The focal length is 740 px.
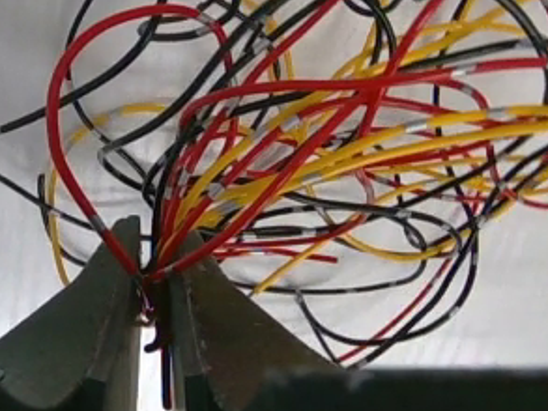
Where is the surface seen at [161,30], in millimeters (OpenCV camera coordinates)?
(-26, -39, 159)

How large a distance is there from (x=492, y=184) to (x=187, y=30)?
0.10 meters

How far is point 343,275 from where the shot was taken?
20.9 cm

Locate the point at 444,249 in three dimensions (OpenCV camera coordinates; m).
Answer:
(0.046, 0.012, 0.213)

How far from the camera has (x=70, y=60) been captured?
5.97 inches

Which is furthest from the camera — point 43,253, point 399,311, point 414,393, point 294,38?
point 399,311

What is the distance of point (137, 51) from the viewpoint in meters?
0.16

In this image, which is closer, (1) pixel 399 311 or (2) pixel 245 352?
(2) pixel 245 352

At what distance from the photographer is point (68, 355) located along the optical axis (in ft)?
0.25

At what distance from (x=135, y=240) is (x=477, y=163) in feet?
0.34

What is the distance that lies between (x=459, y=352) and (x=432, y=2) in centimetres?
13.3

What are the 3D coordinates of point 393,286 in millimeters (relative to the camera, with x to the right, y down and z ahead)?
(32, 24, 217)

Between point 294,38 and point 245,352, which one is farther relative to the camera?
point 294,38

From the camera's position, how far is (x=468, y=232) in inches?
8.59

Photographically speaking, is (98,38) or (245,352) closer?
(245,352)

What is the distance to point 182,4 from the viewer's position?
15.8cm

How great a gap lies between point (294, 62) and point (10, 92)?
0.222 feet

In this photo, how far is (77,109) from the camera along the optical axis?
16.1 cm

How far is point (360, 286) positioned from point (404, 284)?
1.4cm

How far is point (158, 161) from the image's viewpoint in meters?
0.17

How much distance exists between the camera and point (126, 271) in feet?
0.36

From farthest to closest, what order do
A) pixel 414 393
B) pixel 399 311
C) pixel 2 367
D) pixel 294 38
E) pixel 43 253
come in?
pixel 399 311 > pixel 43 253 > pixel 294 38 > pixel 2 367 > pixel 414 393

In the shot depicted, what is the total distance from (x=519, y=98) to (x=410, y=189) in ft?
0.14
